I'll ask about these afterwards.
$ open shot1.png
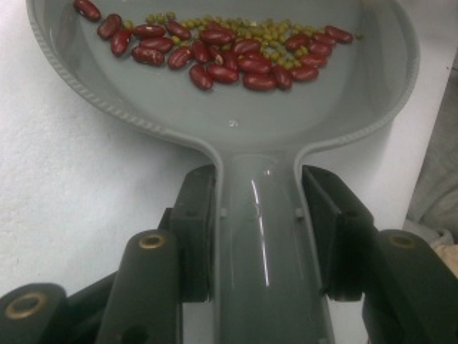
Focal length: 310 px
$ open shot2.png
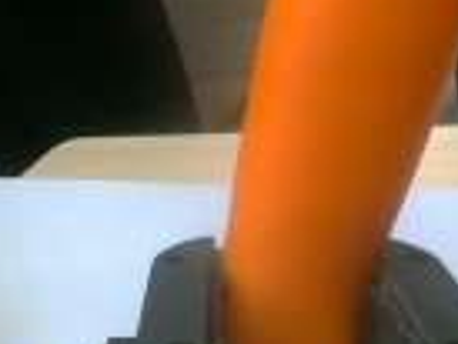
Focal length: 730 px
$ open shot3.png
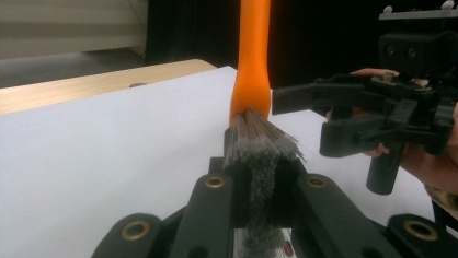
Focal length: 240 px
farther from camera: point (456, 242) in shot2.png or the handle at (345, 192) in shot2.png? Point (456, 242) in shot2.png
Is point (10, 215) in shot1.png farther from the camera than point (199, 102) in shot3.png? No
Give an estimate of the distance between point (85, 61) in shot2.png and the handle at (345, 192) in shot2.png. 119.8 cm
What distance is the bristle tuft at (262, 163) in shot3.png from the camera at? 7.9 cm
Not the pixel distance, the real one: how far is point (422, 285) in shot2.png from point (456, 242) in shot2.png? 28.7 cm
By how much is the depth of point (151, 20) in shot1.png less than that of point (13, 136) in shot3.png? 10.3 cm
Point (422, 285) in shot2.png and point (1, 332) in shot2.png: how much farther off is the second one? 33.5 cm
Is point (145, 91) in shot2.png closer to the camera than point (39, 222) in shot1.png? No
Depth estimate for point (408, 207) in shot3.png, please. 35.3 cm
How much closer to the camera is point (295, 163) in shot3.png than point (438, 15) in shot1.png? 14.3 cm
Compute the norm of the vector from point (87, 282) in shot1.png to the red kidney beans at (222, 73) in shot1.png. 10.4 cm
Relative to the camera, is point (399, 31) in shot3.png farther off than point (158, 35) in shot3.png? No
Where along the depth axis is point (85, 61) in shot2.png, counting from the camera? 123.9 cm
